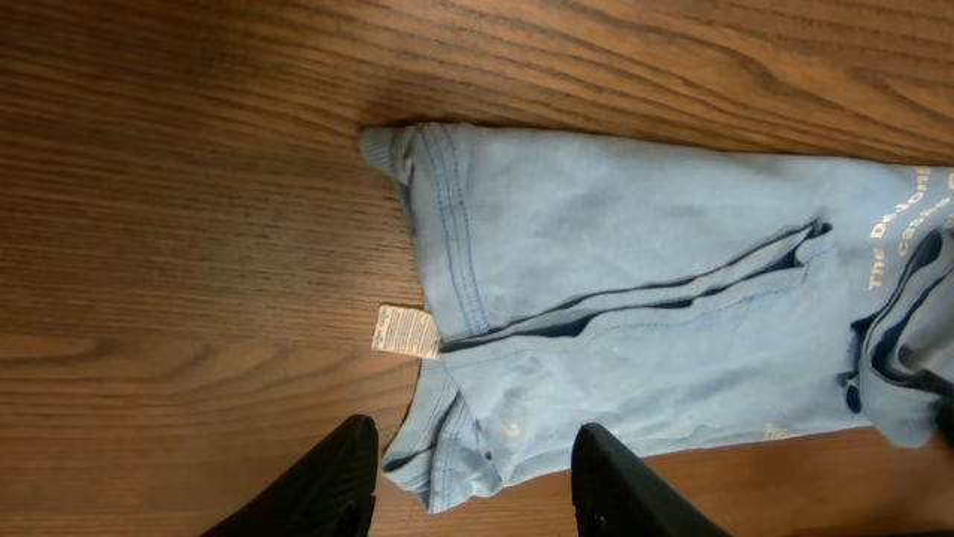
measured fingertip distance to the corner fabric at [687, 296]	6.3 inches
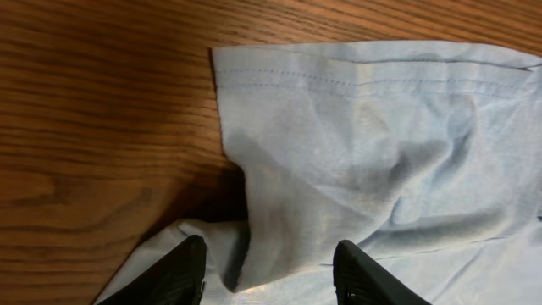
measured fingertip distance to the fabric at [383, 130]	3.5 inches
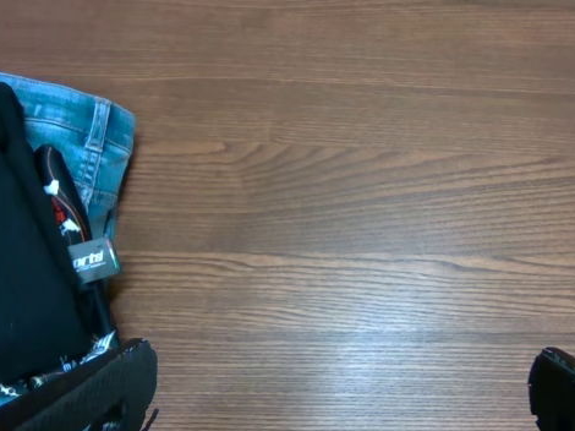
measured fingertip distance to the black garment at [17, 323]	9.4 inches
